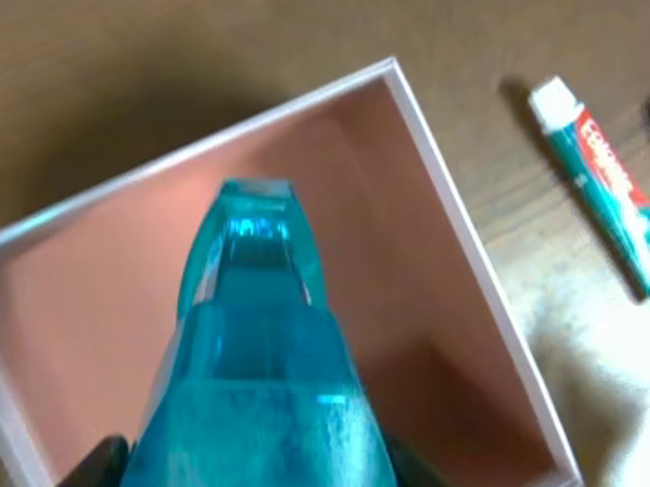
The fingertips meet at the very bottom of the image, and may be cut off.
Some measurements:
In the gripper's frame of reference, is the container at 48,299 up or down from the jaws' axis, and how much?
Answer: Down: 3.1 inches.
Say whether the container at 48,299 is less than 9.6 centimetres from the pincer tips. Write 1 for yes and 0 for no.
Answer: 0
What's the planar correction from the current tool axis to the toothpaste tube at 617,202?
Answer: Right: 8.0 inches, down: 1.9 inches.
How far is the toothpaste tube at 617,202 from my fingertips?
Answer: 12.6 inches.
